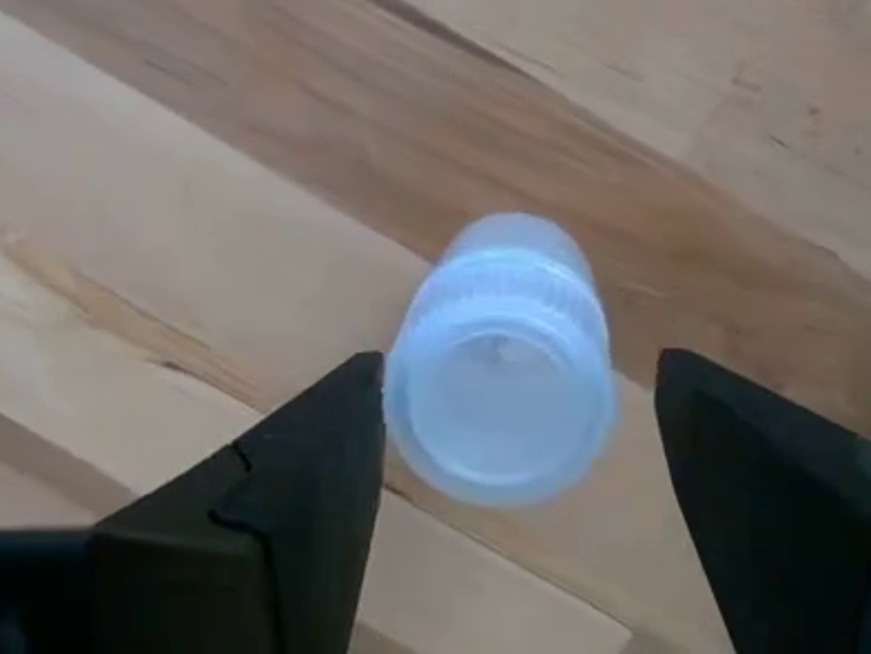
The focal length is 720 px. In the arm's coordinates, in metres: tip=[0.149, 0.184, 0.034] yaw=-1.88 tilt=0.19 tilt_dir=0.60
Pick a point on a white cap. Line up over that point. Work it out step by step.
White cap: at (501, 395)
Spot straight below the gripper: (532, 376)
Error right in the picture ≈ -0.003 m
Error up in the picture ≈ 0.003 m
Picture right, in the arm's axes = (cos(yaw), sin(yaw)) = (cos(-1.88), sin(-1.88)) = (-0.304, -0.953)
Picture up, in the arm's axes = (-sin(yaw), cos(yaw)) = (0.953, -0.304)
Move = error right × picture right + error up × picture up = -0.003 × (-0.304, -0.953) + 0.003 × (0.953, -0.304) = (0.004, 0.002) m
New position = tip + move = (0.149, 0.184) + (0.004, 0.002) = (0.153, 0.186) m
Distance to move = √(0.004² + 0.002²) = 0.004 m
Lined up already (within 0.02 m)? 0.004 < 0.02, so yes
